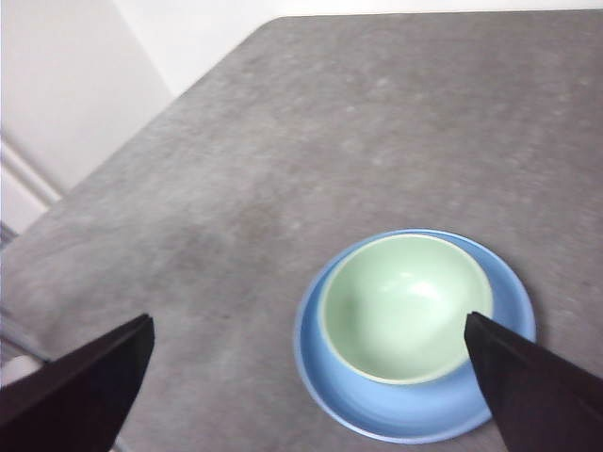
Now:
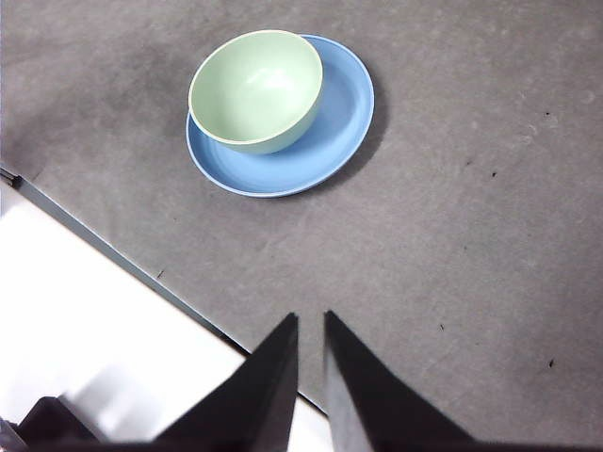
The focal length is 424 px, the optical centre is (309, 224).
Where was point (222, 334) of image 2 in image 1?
out of view
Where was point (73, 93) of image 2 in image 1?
[112, 274]
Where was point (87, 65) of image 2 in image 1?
[129, 247]
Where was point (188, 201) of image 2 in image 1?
[203, 388]
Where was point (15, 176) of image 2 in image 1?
[46, 359]
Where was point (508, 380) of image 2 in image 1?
out of view
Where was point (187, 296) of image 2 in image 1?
out of view
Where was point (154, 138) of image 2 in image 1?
[178, 318]
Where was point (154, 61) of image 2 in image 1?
[188, 242]
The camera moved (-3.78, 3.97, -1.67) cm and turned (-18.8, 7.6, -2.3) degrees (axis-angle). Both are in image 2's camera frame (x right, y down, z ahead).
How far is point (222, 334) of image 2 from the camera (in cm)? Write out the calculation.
Match in image 1: out of view, so can't triangulate
Estimated depth ≈ 38.9 cm
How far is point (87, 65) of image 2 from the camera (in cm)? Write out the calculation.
Match in image 1: (129, 247)
Lens distortion: small
Without the rotation = (129, 247) rotated by (18.8, -7.6, 2.3) degrees = (50, 92)
Parallax in x = 50 - 87 = -37 px
Pixels from centre = 50 - 309 = -259 px
Depth = (focal length · move right - pixels from centre · move ahead) / parallax = (424 · (-3.78) - (-259) · (-1.67)) / (-37) = (-1602.72 - 432.53) / (-37) = -2035.25 / (-37) = 55.0 cm
